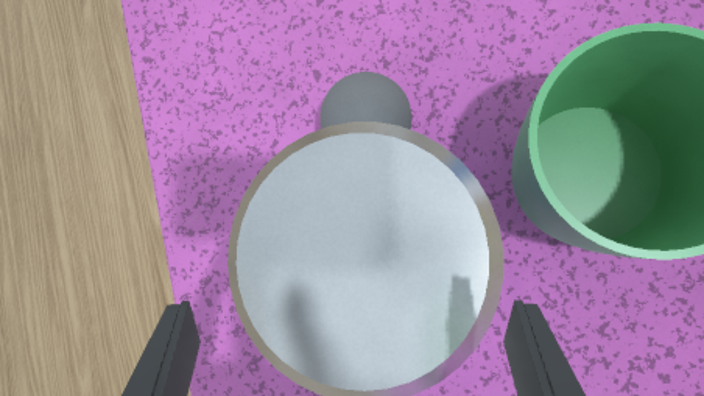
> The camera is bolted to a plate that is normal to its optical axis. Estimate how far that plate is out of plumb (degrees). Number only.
80
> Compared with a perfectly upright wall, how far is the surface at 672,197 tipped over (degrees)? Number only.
5
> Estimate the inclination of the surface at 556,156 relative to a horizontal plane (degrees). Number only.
0
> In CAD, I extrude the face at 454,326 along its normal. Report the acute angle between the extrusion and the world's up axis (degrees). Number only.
0
